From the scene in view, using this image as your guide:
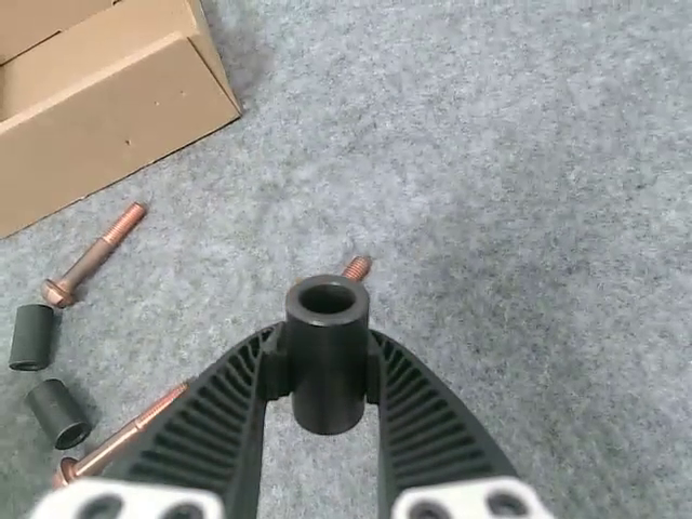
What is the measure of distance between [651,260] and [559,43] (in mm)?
136

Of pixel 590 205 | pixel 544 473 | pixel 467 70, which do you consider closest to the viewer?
pixel 544 473

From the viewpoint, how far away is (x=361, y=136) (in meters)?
0.284

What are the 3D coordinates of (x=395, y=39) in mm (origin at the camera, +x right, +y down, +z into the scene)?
(34, -134, 309)

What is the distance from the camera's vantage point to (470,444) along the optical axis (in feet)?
0.286

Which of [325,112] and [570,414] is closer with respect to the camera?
[570,414]

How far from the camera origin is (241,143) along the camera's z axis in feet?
1.002

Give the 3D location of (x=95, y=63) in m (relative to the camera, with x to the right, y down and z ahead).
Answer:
(-0.186, -0.144, 0.374)

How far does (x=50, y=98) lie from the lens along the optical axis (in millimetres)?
261

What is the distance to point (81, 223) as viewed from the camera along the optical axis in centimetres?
31.0

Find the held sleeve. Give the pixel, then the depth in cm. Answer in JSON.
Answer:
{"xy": [327, 358], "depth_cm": 11.3}

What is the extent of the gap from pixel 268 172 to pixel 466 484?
0.783ft

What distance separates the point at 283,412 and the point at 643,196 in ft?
0.646

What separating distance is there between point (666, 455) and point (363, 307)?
15.3 centimetres

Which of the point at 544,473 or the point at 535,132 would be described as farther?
the point at 535,132

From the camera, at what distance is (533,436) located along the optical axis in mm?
201

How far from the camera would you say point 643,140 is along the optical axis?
0.795 feet

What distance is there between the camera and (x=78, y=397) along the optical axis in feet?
0.851
